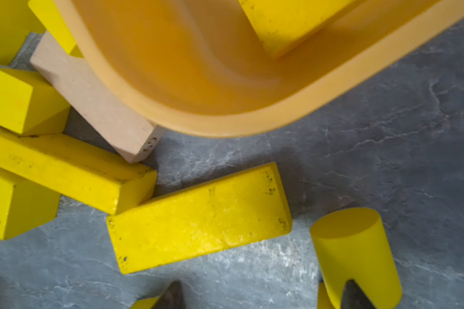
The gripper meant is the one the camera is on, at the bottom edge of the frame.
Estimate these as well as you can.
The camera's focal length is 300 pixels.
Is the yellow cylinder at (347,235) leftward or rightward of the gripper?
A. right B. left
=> A.
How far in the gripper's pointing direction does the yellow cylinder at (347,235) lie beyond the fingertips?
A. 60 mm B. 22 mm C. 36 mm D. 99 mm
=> B.
